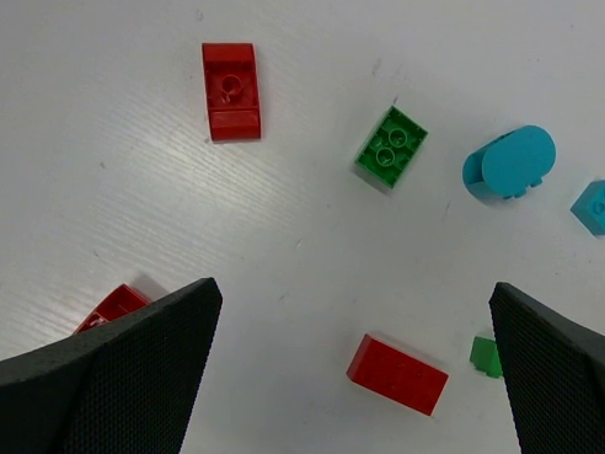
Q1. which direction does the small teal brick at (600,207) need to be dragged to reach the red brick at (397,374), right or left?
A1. left

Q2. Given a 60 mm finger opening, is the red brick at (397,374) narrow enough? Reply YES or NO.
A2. YES

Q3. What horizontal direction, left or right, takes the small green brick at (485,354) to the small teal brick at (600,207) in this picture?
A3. right

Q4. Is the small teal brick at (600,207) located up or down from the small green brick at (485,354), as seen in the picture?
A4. up

